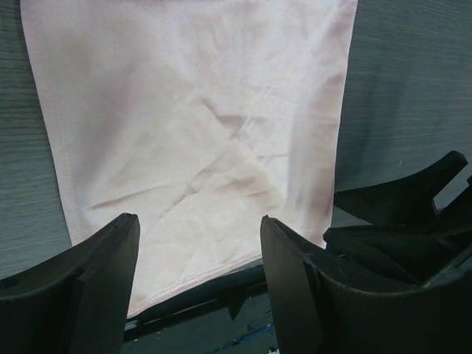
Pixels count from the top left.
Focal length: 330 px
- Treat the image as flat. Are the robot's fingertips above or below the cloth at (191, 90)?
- Below
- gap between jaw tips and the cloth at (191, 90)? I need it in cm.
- Approx. 11.1 cm
